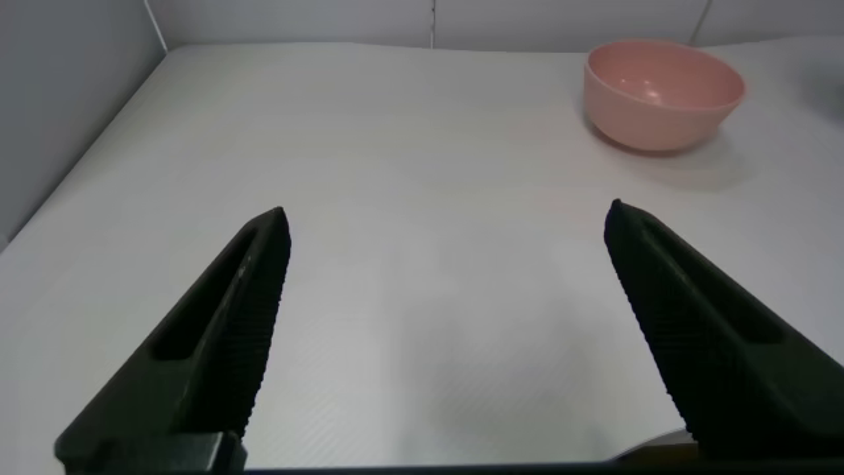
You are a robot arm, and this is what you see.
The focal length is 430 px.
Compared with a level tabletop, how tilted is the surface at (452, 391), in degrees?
0 deg.

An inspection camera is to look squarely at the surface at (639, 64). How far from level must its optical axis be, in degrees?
27 deg.

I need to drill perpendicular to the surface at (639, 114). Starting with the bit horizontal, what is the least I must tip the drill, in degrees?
19 deg.

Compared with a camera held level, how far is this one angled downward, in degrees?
47 deg.

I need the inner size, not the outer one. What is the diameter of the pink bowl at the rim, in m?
0.134 meters.

